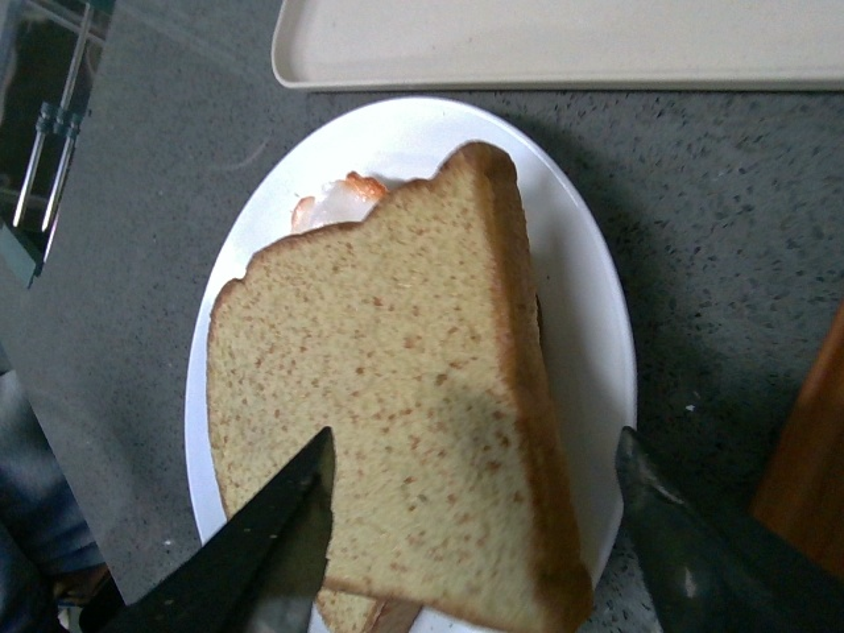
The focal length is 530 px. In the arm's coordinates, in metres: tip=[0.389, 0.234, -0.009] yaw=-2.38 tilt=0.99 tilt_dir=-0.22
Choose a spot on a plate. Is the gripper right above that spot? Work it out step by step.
Plate: at (393, 141)
Spot straight below the gripper: (519, 443)
Gap right in the picture ≈ -0.061 m
Gap up in the picture ≈ 0.110 m
Picture right, in the arm's axes = (cos(yaw), sin(yaw)) = (cos(-2.38), sin(-2.38)) = (-0.724, -0.690)
Picture up, in the arm's axes = (-sin(yaw), cos(yaw)) = (0.690, -0.724)
Move = gap right * picture right + gap up * picture up = -0.061 * (-0.724, -0.690) + 0.110 * (0.690, -0.724) = (0.120, -0.038) m
Goal = tip + move = (0.389, 0.234) + (0.120, -0.038) = (0.509, 0.196) m
Length of the move = sqrt(0.120^2 + (-0.038)^2) = 0.126 m
Lined up (within 0.02 m)? 0.126 >= 0.02, so no
